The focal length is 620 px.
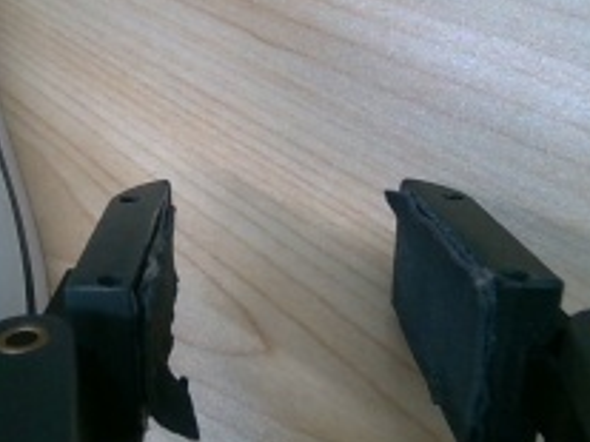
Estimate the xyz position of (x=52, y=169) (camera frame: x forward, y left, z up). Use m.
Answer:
(0.132, 0.054, 0.011)

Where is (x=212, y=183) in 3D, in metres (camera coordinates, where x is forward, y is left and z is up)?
(0.127, 0.017, 0.008)

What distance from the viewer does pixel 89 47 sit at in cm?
13.5

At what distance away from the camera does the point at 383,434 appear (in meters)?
0.116

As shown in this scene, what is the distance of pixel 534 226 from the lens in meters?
0.117

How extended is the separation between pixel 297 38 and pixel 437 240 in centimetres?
6.5

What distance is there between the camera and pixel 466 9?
124 millimetres

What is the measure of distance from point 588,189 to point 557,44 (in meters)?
0.028

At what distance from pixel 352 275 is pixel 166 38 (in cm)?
6.5

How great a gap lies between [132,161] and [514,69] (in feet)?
0.259

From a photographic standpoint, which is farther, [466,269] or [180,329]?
[180,329]

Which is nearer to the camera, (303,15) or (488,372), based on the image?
(488,372)

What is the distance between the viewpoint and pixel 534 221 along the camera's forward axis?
11.8cm

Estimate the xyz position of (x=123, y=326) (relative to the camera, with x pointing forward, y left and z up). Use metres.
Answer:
(0.069, 0.019, -0.012)

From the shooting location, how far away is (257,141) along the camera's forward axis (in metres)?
0.127

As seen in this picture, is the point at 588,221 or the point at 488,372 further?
the point at 588,221

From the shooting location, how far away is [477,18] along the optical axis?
124mm

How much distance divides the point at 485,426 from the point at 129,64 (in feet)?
0.332

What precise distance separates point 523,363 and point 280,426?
2.32 inches

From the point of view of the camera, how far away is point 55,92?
0.135 meters

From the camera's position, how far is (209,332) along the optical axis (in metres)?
0.123
